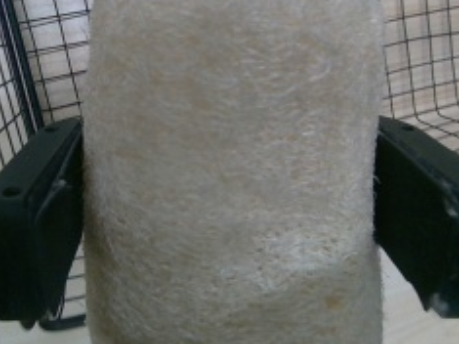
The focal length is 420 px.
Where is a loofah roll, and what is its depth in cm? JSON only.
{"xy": [237, 77], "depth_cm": 6.7}
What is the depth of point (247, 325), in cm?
7.1
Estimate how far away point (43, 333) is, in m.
0.21
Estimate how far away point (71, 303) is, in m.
0.21
